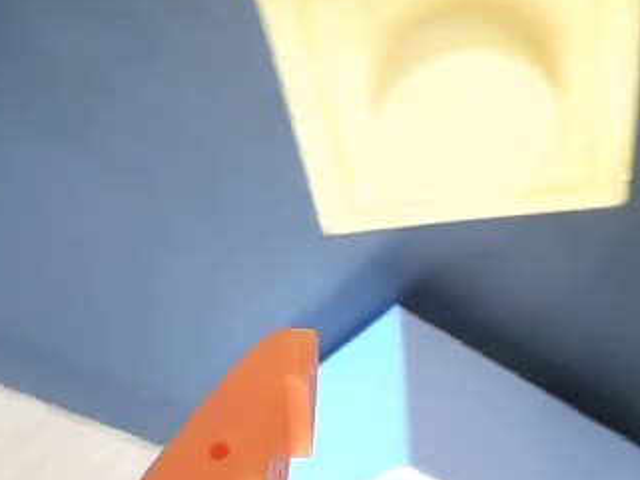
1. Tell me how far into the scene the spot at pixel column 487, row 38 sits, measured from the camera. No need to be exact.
4 inches
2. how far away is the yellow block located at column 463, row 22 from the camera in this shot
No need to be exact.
4 inches
